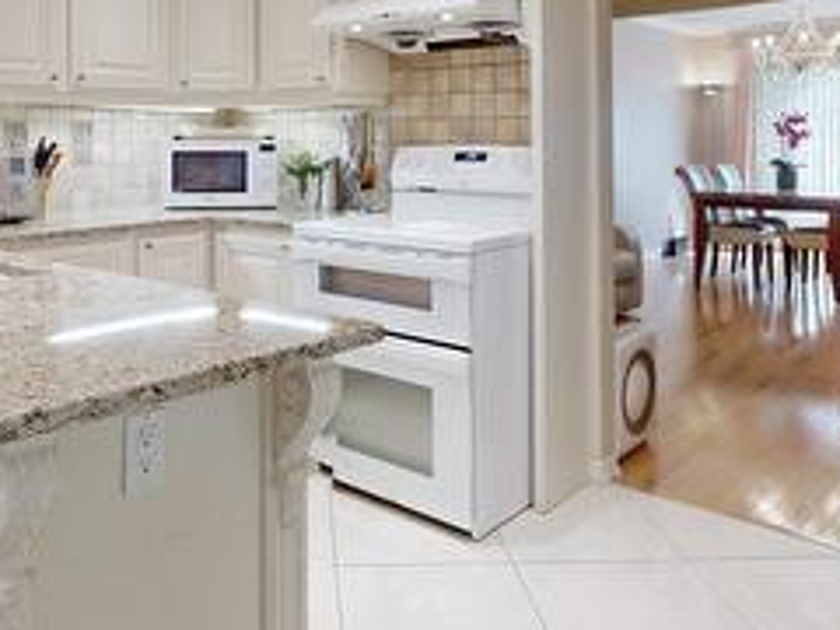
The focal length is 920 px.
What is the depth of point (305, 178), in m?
4.13
